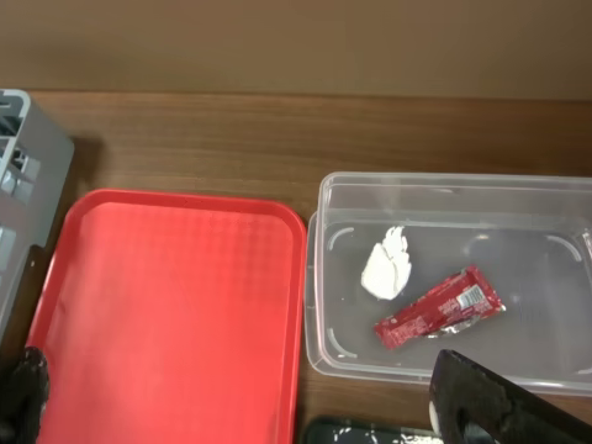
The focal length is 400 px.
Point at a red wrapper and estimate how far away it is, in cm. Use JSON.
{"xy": [463, 300], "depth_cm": 41.4}
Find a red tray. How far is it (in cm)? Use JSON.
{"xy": [164, 332], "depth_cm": 44.8}
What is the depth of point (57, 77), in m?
0.586
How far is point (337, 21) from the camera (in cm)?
45.0
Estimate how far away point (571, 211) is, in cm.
40.7
